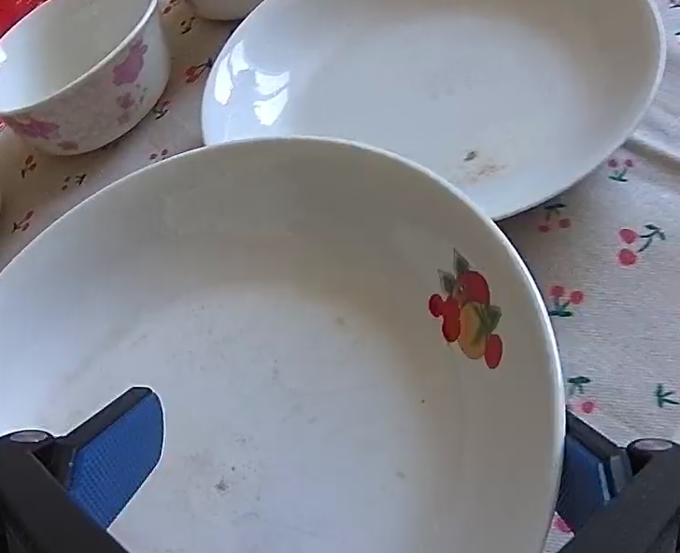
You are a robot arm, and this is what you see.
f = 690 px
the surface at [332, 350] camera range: 0.162 m.
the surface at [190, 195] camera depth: 0.179 m.
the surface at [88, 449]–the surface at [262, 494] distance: 0.058 m.
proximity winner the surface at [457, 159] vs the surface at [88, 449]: The surface at [88, 449].
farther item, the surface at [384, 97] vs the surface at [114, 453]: The surface at [384, 97].
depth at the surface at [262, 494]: 0.149 m.
